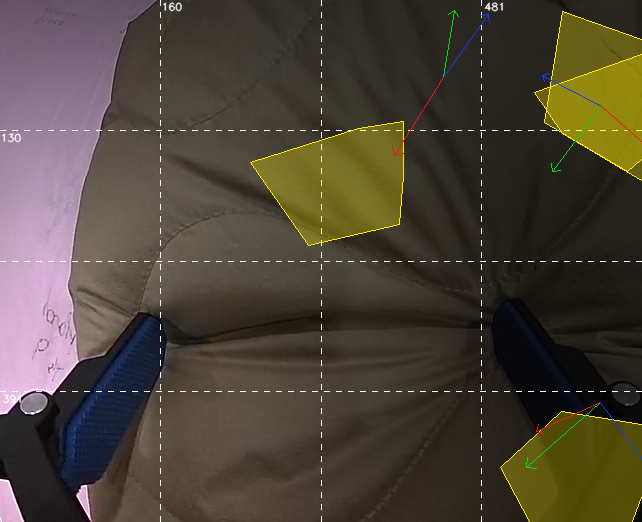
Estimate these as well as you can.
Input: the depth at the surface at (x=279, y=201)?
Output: 10.6 cm
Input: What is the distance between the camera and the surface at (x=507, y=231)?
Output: 9.9 cm
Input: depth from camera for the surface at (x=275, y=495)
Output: 9.8 cm
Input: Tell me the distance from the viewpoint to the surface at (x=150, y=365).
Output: 10.2 cm
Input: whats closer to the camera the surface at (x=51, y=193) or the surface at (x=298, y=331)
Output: the surface at (x=298, y=331)
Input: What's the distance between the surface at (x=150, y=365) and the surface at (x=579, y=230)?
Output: 11.7 cm
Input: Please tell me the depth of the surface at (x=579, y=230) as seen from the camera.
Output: 9.5 cm
